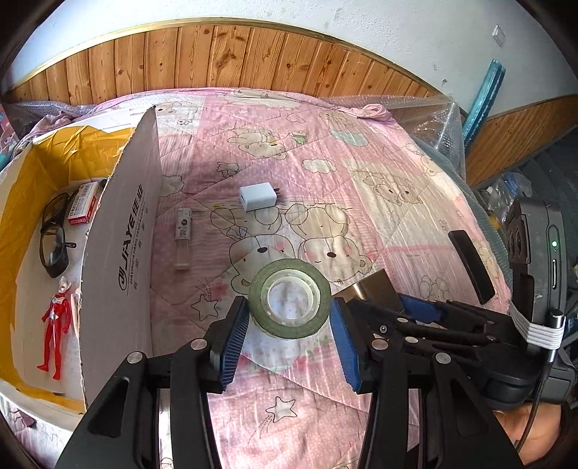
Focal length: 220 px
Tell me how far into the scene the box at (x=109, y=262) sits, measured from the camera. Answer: ~110 mm.
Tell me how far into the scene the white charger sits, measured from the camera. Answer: ~282 mm.
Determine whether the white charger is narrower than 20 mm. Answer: No.
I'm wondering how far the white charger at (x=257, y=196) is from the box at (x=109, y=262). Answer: ~203 mm.
